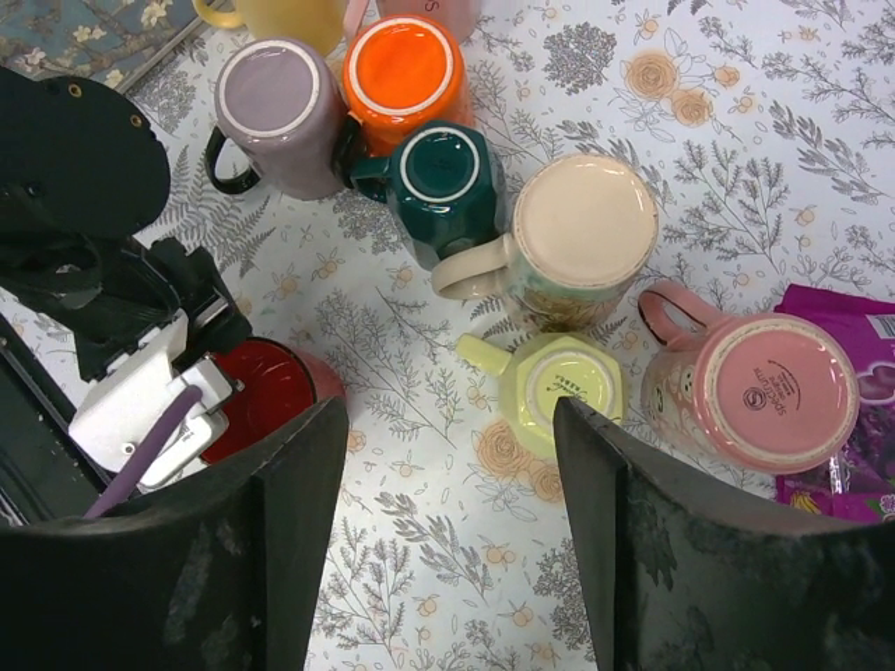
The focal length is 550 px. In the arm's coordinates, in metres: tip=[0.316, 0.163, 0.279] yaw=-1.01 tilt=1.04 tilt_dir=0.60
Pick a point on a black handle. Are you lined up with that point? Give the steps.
Black handle: at (238, 185)
Going straight down, the gripper lands at: (480, 428)
Offset right in the image ≈ -0.187 m
Offset up in the image ≈ 0.193 m
Image right, in the arm's axes = (cos(yaw), sin(yaw)) = (cos(-1.01), sin(-1.01)) = (0.532, -0.847)
Image up, in the arm's axes = (-sin(yaw), cos(yaw)) = (0.847, 0.532)
Move = offset right × image right + offset up × image up = -0.187 × (0.532, -0.847) + 0.193 × (0.847, 0.532) = (0.064, 0.261) m
Goal = tip + move = (0.316, 0.163) + (0.064, 0.261) = (0.380, 0.424) m
Length of the move = √(0.064² + 0.261²) = 0.269 m
Lined up (within 0.02 m)? 0.269 ≥ 0.02, so no
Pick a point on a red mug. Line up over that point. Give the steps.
Red mug: at (277, 371)
Going straight down, the gripper lands at: (480, 428)
Offset right in the image ≈ -0.139 m
Offset up in the image ≈ 0.040 m
Image right, in the arm's axes = (cos(yaw), sin(yaw)) = (cos(-1.01), sin(-1.01)) = (0.532, -0.847)
Image up, in the arm's axes = (-sin(yaw), cos(yaw)) = (0.847, 0.532)
Move = offset right × image right + offset up × image up = -0.139 × (0.532, -0.847) + 0.040 × (0.847, 0.532) = (-0.040, 0.139) m
Goal = tip + move = (0.316, 0.163) + (-0.040, 0.139) = (0.276, 0.302) m
Length of the move = √((-0.040)² + 0.139²) = 0.145 m
Lined up already (within 0.02 m)? 0.145 ≥ 0.02, so no
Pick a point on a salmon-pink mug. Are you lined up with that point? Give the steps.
Salmon-pink mug: at (753, 392)
Going straight down, the gripper lands at: (480, 428)
Offset right in the image ≈ 0.149 m
Offset up in the image ≈ 0.015 m
Image right, in the arm's axes = (cos(yaw), sin(yaw)) = (cos(-1.01), sin(-1.01)) = (0.532, -0.847)
Image up, in the arm's axes = (-sin(yaw), cos(yaw)) = (0.847, 0.532)
Move = offset right × image right + offset up × image up = 0.149 × (0.532, -0.847) + 0.015 × (0.847, 0.532) = (0.092, -0.118) m
Goal = tip + move = (0.316, 0.163) + (0.092, -0.118) = (0.408, 0.045) m
Length of the move = √(0.092² + (-0.118)²) = 0.150 m
Lined up (within 0.02 m)? 0.150 ≥ 0.02, so no
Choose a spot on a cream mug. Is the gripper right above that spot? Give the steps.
Cream mug: at (579, 241)
Going straight down, the gripper lands at: (480, 428)
Offset right in the image ≈ 0.057 m
Offset up in the image ≈ 0.091 m
Image right, in the arm's axes = (cos(yaw), sin(yaw)) = (cos(-1.01), sin(-1.01)) = (0.532, -0.847)
Image up, in the arm's axes = (-sin(yaw), cos(yaw)) = (0.847, 0.532)
Move = offset right × image right + offset up × image up = 0.057 × (0.532, -0.847) + 0.091 × (0.847, 0.532) = (0.107, 0.000) m
Goal = tip + move = (0.316, 0.163) + (0.107, 0.000) = (0.423, 0.163) m
Length of the move = √(0.107² + 0.000²) = 0.107 m
Lined up (within 0.02 m)? 0.107 ≥ 0.02, so no
